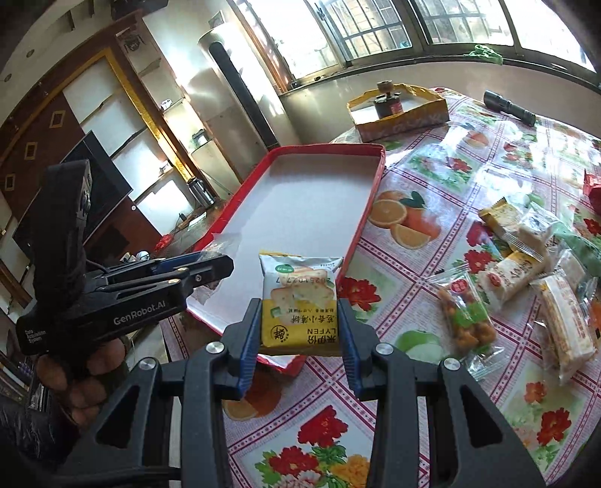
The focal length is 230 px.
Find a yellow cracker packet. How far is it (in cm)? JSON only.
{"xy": [299, 322], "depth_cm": 11.1}
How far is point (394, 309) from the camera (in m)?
0.193
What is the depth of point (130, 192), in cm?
153.0
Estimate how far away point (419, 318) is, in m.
0.177
